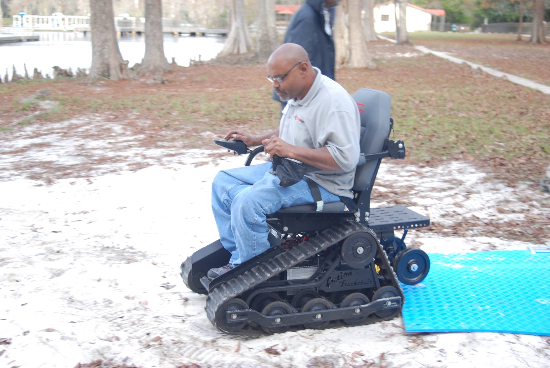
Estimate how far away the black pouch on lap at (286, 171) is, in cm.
326.8
